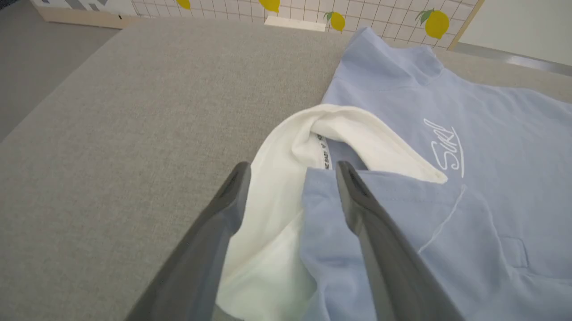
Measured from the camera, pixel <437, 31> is 29.2 inches away.
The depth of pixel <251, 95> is 9.8 inches.
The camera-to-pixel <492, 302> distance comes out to 5.8 inches.
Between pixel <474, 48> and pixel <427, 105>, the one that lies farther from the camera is pixel <474, 48>.
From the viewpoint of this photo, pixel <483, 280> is 6.1 inches away.
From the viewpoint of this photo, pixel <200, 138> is 8.4 inches away.
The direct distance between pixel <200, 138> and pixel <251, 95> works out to 3.0 inches.
